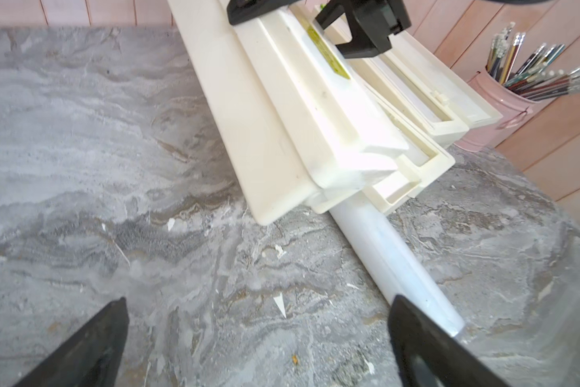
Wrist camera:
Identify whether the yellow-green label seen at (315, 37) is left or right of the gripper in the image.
Right, I think.
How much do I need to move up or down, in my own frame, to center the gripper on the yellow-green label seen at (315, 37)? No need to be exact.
It's 3 in up.
